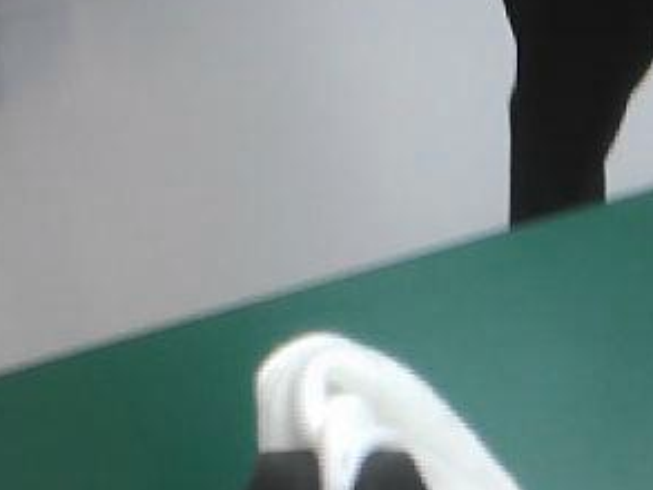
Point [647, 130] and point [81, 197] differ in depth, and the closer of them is point [647, 130].
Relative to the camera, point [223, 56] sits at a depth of two hundred thirty centimetres.
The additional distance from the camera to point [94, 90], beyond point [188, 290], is forty-two centimetres.
